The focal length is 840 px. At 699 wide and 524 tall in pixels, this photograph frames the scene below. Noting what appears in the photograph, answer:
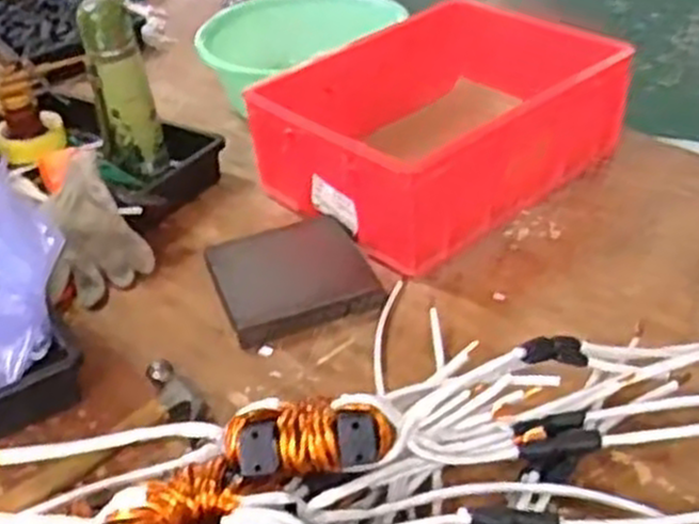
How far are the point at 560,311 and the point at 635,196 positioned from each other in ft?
0.765

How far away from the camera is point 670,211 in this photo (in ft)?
3.236

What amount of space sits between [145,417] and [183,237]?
12.21 inches

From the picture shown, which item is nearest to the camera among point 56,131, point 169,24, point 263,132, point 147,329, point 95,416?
point 95,416

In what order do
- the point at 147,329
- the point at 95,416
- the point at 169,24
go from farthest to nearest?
1. the point at 169,24
2. the point at 147,329
3. the point at 95,416

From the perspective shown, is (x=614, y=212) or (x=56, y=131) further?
(x=56, y=131)

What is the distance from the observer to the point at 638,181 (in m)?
1.040

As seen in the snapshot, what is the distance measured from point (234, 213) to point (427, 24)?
0.360 meters

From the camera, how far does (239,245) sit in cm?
96.2

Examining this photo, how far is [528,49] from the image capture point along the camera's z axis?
43.24 inches

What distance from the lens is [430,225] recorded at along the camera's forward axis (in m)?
0.904

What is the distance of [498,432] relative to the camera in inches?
27.06

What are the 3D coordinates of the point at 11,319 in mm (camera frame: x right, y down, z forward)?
(-308, 52, 758)

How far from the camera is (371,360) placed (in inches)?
32.35

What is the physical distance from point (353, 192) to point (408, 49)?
301 mm

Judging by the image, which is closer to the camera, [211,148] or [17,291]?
[17,291]

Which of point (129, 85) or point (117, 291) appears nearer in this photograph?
point (117, 291)

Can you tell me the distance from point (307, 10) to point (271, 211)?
14.59 inches

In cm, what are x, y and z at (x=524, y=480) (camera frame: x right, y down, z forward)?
(13.6, 17.1, 65.6)

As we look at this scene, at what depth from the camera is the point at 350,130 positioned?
115.6cm

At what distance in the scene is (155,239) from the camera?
1054 millimetres

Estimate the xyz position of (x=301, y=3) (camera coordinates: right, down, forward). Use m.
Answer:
(-0.071, -0.382, 1.246)

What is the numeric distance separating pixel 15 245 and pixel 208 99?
565 mm
